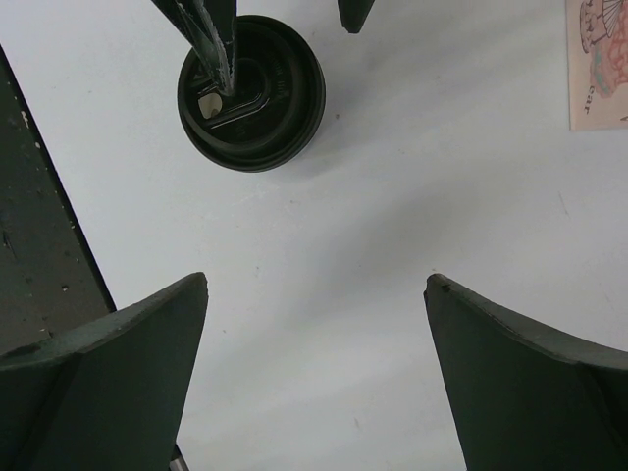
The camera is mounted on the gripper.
distance the spot at 451,204 to the spot at 173,421 (cm) = 26.5
real distance the spot at 123,385 to the spot at 159,208 (cm) = 27.1
further back: the spot at 123,385 or the spot at 37,120 = spot at 37,120
